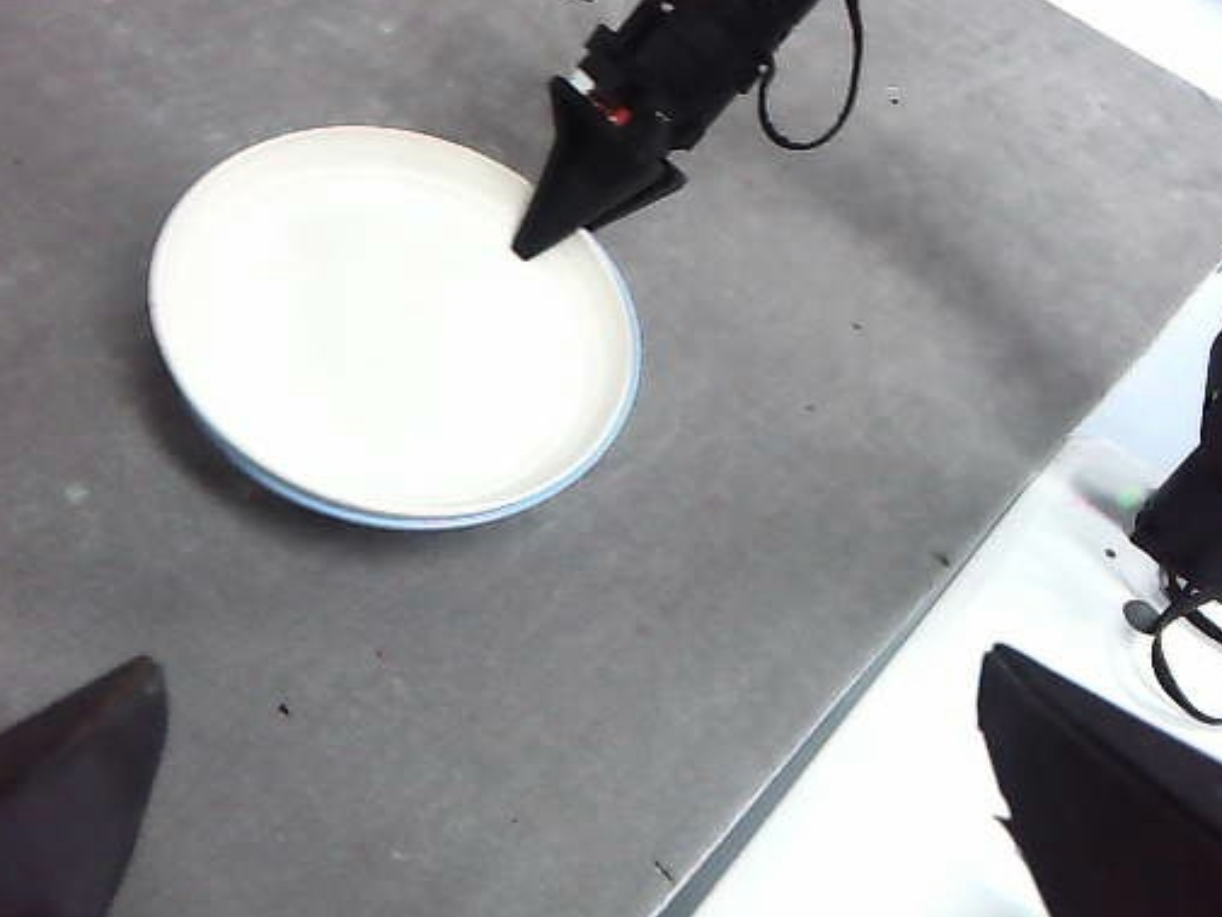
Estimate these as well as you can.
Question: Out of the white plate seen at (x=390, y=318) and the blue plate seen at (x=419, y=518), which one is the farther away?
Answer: The white plate

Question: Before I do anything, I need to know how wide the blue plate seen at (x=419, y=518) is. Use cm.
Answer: 21.9 cm

